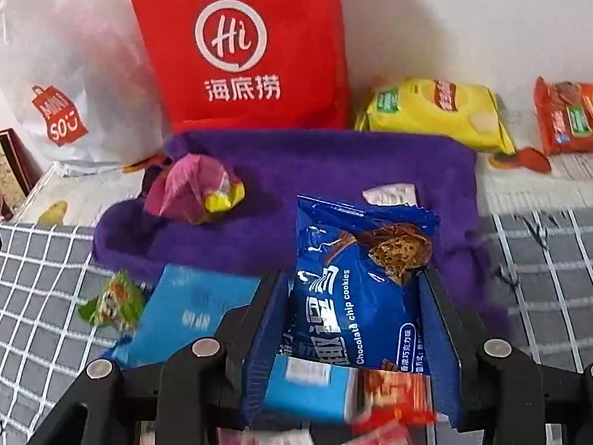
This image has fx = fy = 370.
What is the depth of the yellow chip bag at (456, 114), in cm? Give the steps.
True span ≈ 16.3 cm
Opposite edges: (370, 98), (503, 123)
Apparent span = √((503 − 370)² + (123 − 98)²) = 135 px
Depth = focal length × true span ÷ apparent span = 370 × 16.3 ÷ 135 = 44.7 cm
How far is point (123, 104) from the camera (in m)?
0.391
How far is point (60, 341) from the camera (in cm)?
24.3
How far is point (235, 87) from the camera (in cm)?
39.0
